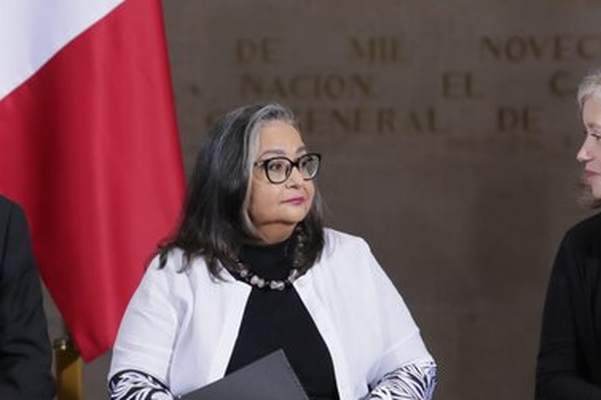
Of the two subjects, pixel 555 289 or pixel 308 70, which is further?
pixel 308 70

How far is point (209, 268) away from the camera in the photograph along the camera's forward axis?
30.8ft

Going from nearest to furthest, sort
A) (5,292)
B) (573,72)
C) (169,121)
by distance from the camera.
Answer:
(5,292)
(169,121)
(573,72)

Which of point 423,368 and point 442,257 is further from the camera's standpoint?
point 442,257

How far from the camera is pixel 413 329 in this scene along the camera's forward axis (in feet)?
31.3

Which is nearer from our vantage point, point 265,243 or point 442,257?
point 265,243

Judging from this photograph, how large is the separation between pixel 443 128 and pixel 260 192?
4850mm

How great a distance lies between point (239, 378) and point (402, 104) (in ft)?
17.6

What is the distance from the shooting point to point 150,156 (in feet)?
35.7

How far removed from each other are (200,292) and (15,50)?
1662 millimetres

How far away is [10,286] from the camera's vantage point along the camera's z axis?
9275mm

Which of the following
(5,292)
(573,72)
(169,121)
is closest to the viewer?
(5,292)

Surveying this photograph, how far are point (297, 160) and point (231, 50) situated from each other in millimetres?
4846

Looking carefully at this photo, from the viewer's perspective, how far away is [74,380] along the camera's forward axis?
36.0 ft

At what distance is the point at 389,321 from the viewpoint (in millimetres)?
9507

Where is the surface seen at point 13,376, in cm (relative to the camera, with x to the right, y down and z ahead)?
(-62, 38, 910)

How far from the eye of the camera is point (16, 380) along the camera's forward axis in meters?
9.09

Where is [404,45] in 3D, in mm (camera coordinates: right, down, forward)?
(345, -515, 14158)

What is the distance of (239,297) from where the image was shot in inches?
369

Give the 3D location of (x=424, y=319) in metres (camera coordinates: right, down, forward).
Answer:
(0.42, 0.40, 14.25)

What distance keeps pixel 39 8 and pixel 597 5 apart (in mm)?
3654

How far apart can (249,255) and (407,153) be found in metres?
4.67

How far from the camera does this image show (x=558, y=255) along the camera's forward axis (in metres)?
9.72
